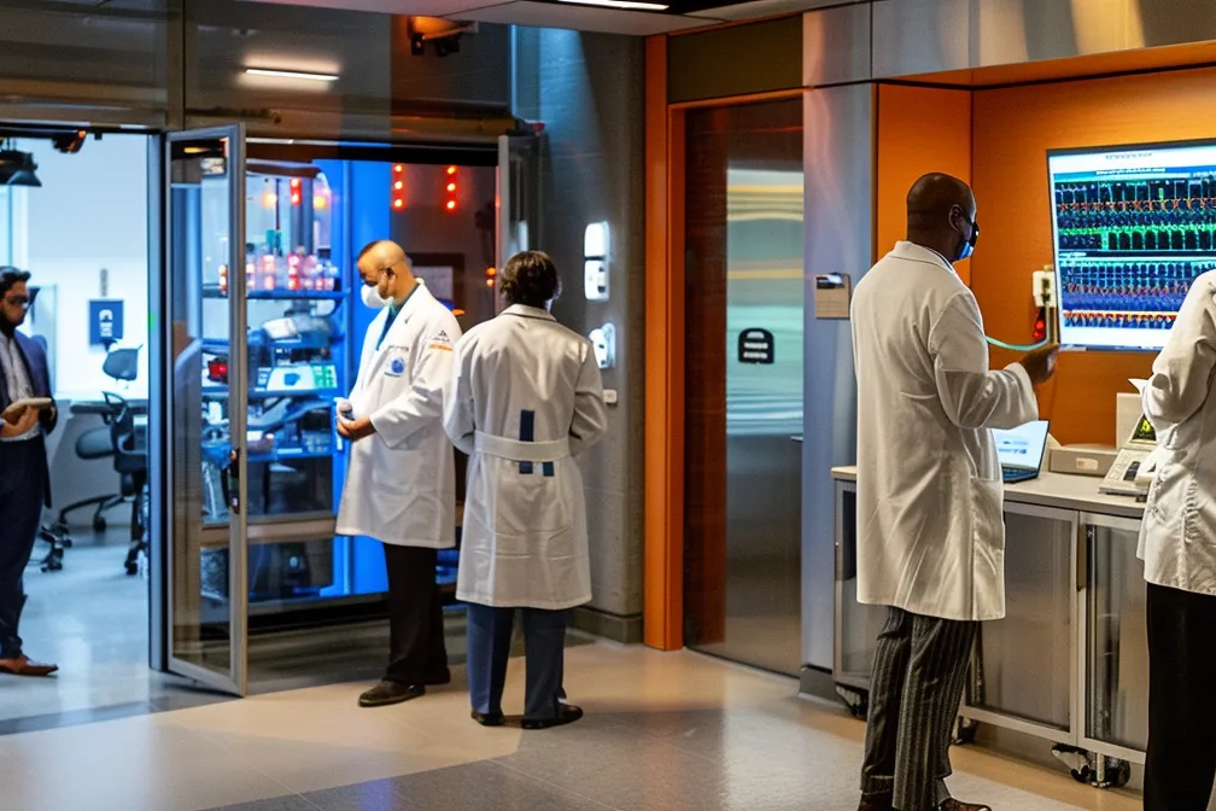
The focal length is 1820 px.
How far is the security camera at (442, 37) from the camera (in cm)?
697.3
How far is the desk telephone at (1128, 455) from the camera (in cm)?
508.6
